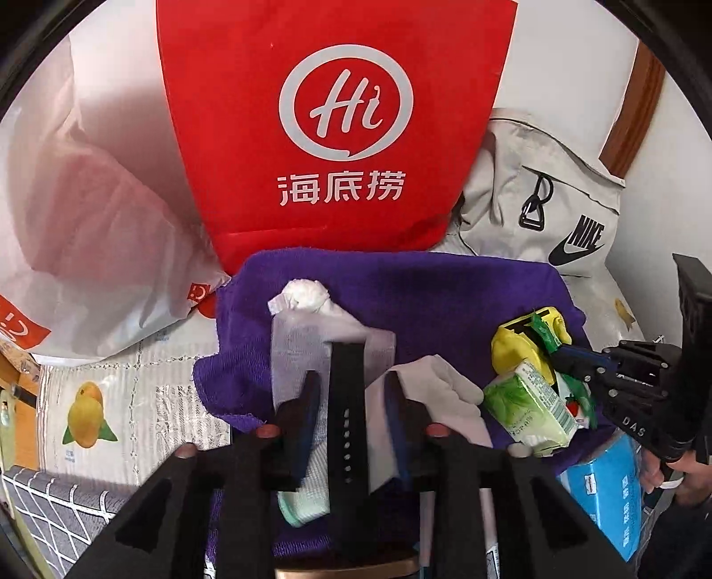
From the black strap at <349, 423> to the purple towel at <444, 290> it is 7 inches.
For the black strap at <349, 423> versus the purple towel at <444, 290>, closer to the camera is the black strap.
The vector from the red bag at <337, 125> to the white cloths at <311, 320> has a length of 5 inches.
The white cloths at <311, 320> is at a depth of 7 inches.
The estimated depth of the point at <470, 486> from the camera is 2 inches.
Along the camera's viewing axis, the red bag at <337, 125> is 6 inches out.
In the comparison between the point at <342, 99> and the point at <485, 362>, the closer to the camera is the point at <342, 99>.
